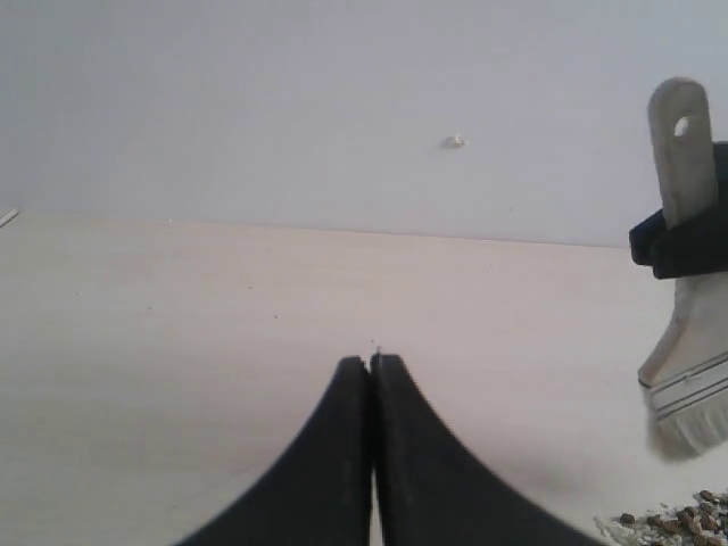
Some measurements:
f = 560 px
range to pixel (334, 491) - 70 mm
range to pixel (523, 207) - 689 mm
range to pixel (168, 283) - 564 mm
